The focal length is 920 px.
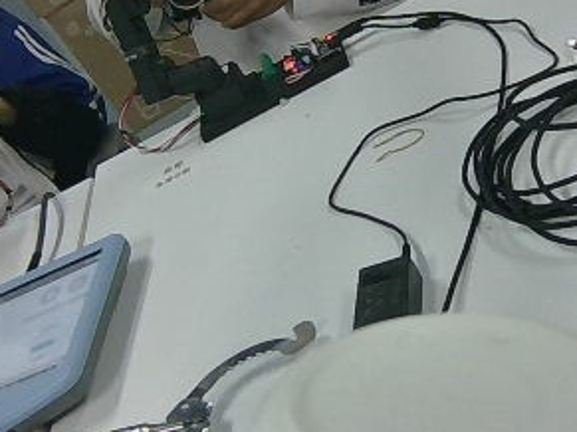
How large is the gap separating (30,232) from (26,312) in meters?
0.210

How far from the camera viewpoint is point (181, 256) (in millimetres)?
924

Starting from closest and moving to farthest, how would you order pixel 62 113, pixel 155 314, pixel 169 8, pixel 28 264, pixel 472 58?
pixel 155 314
pixel 472 58
pixel 28 264
pixel 169 8
pixel 62 113

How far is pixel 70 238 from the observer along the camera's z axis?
41.59 inches

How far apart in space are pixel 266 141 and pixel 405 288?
0.361 meters

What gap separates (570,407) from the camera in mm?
124

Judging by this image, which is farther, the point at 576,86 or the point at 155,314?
the point at 155,314

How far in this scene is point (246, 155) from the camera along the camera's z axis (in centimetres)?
101.6

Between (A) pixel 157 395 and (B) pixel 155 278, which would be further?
(B) pixel 155 278

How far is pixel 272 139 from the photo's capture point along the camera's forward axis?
1015 mm

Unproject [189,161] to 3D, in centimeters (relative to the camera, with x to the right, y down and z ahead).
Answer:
(-11.2, -6.2, 106.3)

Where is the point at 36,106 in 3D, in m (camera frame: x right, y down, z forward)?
(-0.375, -0.166, 1.421)

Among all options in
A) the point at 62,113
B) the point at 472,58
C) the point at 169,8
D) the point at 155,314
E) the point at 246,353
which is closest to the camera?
the point at 246,353

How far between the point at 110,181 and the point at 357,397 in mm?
1011

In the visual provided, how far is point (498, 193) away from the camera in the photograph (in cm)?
75.3

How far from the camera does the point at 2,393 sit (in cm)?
82.8

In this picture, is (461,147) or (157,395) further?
(461,147)

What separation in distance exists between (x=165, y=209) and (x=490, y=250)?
1.343 feet

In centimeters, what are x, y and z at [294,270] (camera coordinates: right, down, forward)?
(0.6, 4.8, 82.4)

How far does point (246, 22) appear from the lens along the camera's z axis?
122.9 cm

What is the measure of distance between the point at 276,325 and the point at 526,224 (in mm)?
222

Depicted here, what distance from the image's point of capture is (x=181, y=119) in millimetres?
1158

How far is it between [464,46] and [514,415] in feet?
2.929
